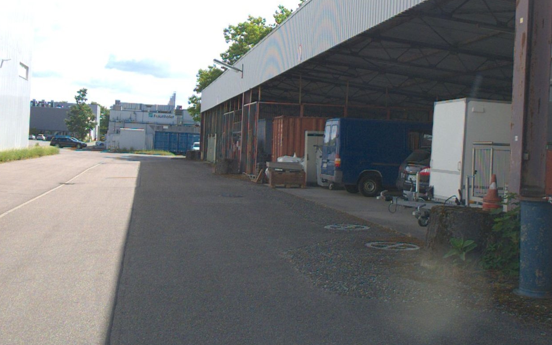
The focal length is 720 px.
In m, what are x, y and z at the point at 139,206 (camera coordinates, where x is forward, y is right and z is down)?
(16.56, -3.17, 0.75)

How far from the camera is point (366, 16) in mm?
15697

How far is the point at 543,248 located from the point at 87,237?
6.89 m

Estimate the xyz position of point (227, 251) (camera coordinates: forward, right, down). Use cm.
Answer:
(1030, -70, 108)

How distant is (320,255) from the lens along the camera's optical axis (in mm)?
10080

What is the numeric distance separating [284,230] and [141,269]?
4418mm

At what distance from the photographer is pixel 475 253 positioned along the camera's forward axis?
8.74 meters

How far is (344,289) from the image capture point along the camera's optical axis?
7.72 metres

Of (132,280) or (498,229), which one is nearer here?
(132,280)

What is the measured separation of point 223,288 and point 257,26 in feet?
210

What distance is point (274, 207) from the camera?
17271mm

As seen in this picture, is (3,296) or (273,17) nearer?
(3,296)

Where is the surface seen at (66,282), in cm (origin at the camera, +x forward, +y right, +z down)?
(771, -227, 113)

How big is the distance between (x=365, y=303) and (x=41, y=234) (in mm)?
6380

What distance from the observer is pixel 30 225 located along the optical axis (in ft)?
41.8

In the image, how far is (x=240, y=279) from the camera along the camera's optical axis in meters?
8.07

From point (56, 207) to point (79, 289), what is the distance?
9.05 meters

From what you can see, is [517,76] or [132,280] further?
[517,76]

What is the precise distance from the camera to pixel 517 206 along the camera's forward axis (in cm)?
844

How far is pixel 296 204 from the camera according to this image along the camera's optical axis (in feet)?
60.7

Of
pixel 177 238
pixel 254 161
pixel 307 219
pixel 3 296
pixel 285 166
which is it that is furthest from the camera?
pixel 254 161

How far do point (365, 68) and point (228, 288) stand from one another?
2570 cm

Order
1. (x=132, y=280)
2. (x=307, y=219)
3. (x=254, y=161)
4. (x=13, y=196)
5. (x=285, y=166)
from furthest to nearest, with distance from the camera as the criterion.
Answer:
(x=254, y=161), (x=285, y=166), (x=13, y=196), (x=307, y=219), (x=132, y=280)
